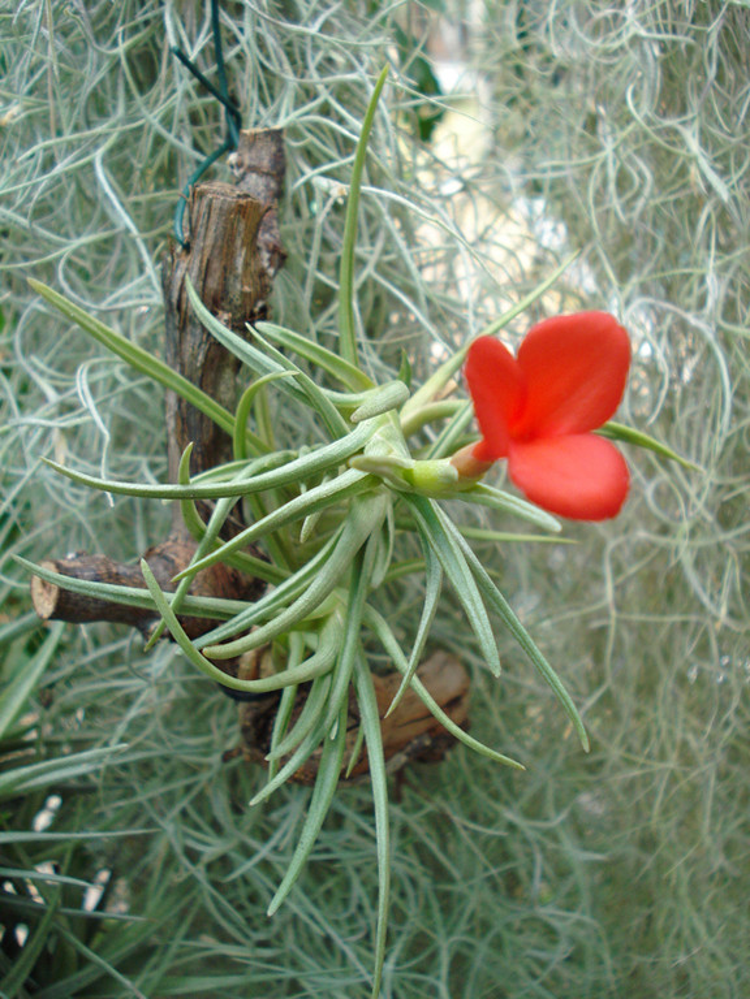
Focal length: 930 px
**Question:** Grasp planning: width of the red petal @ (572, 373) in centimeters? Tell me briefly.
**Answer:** Somewhere near 1.6 centimetres.

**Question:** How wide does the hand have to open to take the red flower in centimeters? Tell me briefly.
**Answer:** Best guess: 2.8 centimetres.

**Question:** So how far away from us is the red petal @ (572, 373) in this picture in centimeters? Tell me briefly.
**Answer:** Close to 13.2 centimetres.

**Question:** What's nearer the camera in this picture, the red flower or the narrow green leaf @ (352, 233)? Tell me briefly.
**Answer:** Should be the red flower.

